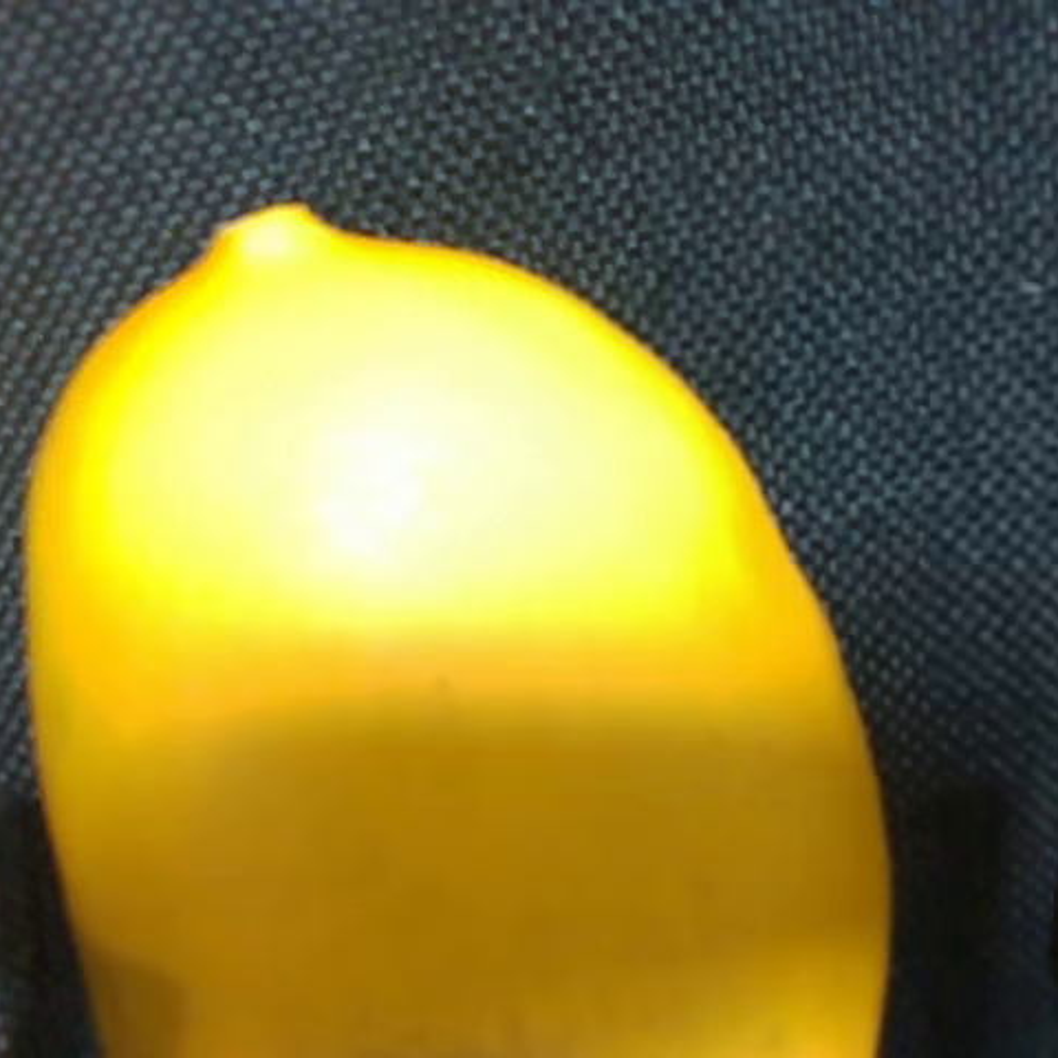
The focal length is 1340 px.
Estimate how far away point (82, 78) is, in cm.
12.1
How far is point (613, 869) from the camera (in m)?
0.083
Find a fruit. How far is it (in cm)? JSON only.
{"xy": [450, 732], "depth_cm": 8.1}
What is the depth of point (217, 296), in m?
0.087
